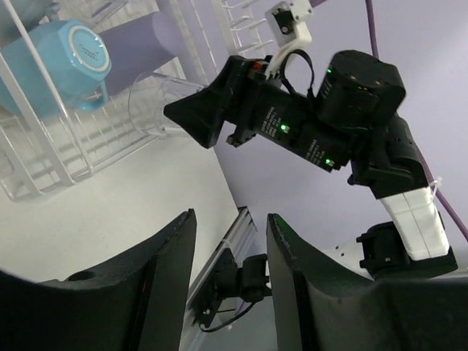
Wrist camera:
Prompt: Tell me the sideways distance I'd have to cover to line up with the light blue mug at (72, 53).
Response: left by 161mm

Prompt: Tell me the sideways distance I'd have to cover to line up with the lavender tumbler at (142, 43).
Response: left by 138mm

Prompt: If we only count the gripper's forward direction, how far is the light blue mug at (72, 53) from the fingertips?
Response: 202mm

Prompt: How far does the TCP still need to travel forward to reach the level of the lavender tumbler at (142, 43)?
Response: 342mm

